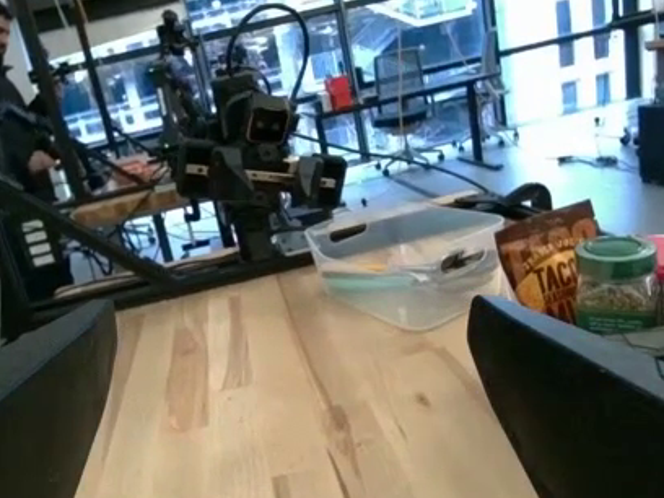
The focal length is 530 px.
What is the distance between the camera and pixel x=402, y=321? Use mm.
562
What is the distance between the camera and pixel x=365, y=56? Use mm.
4425
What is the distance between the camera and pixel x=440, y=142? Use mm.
4678
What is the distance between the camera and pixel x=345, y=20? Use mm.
4358
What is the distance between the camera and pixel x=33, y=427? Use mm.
70
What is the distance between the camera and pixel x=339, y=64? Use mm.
4463
